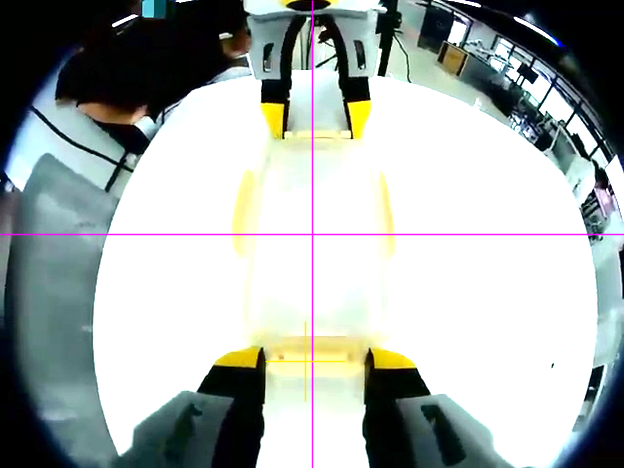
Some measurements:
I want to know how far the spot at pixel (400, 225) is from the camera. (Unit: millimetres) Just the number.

154

